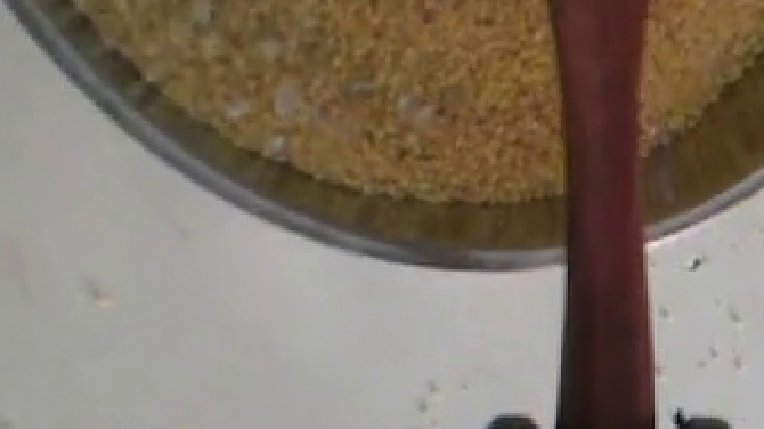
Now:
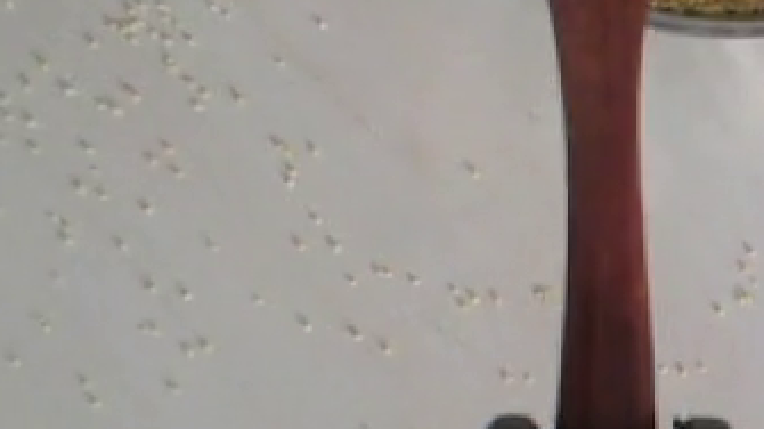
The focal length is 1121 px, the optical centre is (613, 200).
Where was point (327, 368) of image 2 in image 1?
out of view
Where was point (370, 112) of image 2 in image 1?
out of view
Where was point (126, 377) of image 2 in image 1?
out of view
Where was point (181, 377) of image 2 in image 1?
out of view
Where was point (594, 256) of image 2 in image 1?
moved
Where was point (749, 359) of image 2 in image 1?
out of view
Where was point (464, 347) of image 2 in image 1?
out of view
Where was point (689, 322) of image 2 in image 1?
out of view
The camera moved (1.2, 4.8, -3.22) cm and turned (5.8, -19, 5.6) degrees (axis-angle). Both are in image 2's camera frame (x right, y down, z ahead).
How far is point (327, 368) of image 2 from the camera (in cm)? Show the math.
Same point in image 1: out of view, so can't triangulate
Depth ~ 23.9 cm
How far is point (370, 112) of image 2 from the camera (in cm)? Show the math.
Same point in image 1: out of view, so can't triangulate
Depth ~ 23.5 cm
